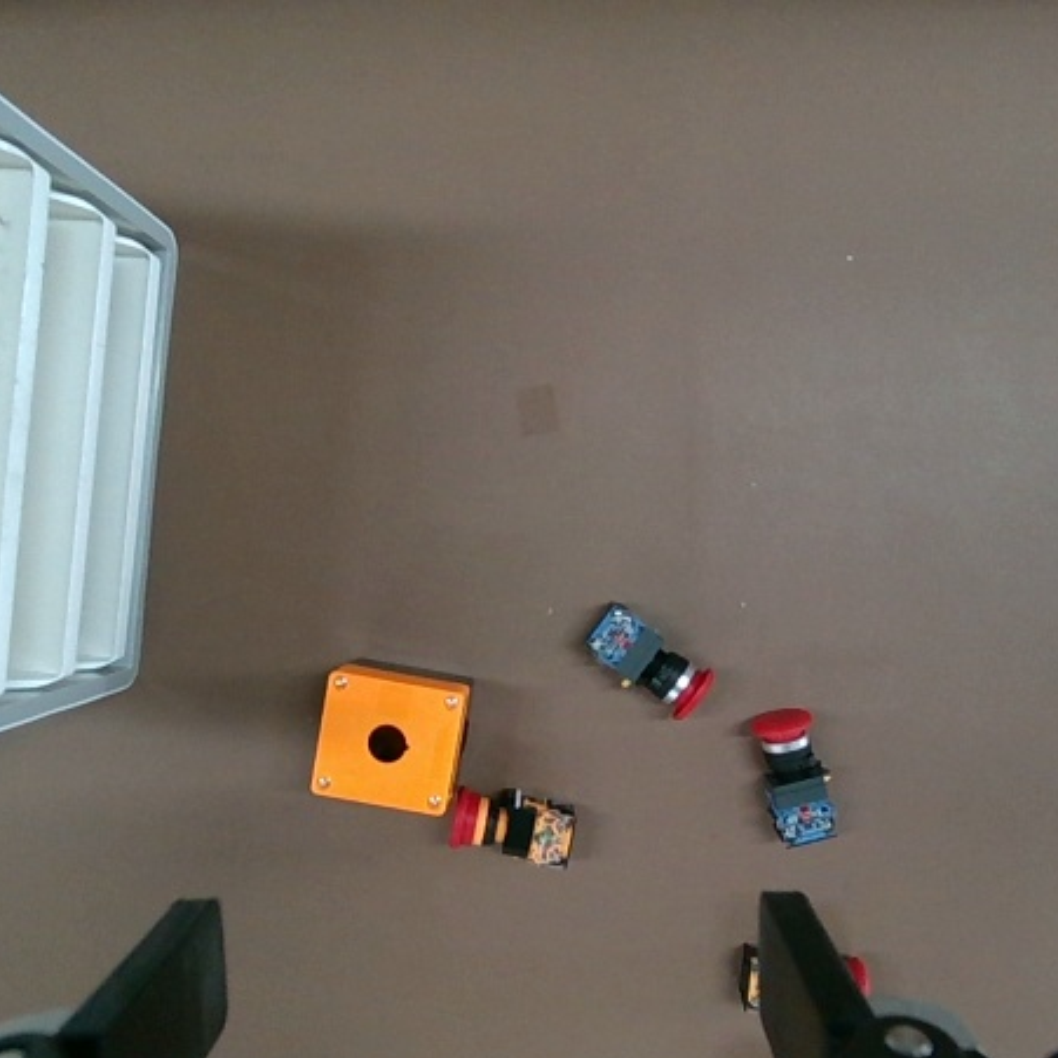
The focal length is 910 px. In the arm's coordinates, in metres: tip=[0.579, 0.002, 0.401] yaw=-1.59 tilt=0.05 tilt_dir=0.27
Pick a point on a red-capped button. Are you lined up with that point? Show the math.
Red-capped button: at (784, 726)
Spot straight below the gripper: (547, 644)
Error right in the image ≈ 0.143 m
Error up in the image ≈ -0.049 m
Image right, in the arm's axes = (cos(yaw), sin(yaw)) = (cos(-1.59), sin(-1.59)) = (-0.019, -1.000)
Image up, in the arm's axes = (-sin(yaw), cos(yaw)) = (1.000, -0.019)
Move = error right × image right + error up × image up = 0.143 × (-0.019, -1.000) + (-0.049) × (1.000, -0.019) = (-0.052, -0.142) m
Goal = tip + move = (0.579, 0.002) + (-0.052, -0.142) = (0.527, -0.140) m
Distance to move = √((-0.052)² + (-0.142)²) = 0.151 m
Lined up (within 0.02 m)? 0.151 ≥ 0.02, so no
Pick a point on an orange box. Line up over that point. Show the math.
Orange box: at (392, 726)
Spot straight below the gripper: (547, 644)
Error right in the image ≈ -0.086 m
Error up in the image ≈ -0.038 m
Image right, in the arm's axes = (cos(yaw), sin(yaw)) = (cos(-1.59), sin(-1.59)) = (-0.019, -1.000)
Image up, in the arm's axes = (-sin(yaw), cos(yaw)) = (1.000, -0.019)
Move = error right × image right + error up × image up = -0.086 × (-0.019, -1.000) + (-0.038) × (1.000, -0.019) = (-0.036, 0.087) m
Goal = tip + move = (0.579, 0.002) + (-0.036, 0.087) = (0.543, 0.089) m
Distance to move = √((-0.036)² + 0.087²) = 0.094 m
Lined up to begin with (within 0.02 m)? 0.094 ≥ 0.02, so no
